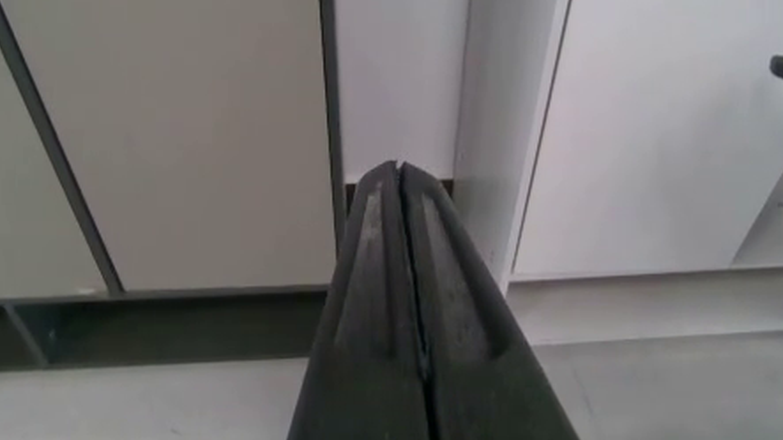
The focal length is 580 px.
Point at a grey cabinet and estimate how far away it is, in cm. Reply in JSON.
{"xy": [179, 76], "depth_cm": 38.0}
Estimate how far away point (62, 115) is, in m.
0.395
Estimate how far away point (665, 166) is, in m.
0.431
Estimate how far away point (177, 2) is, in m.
0.350
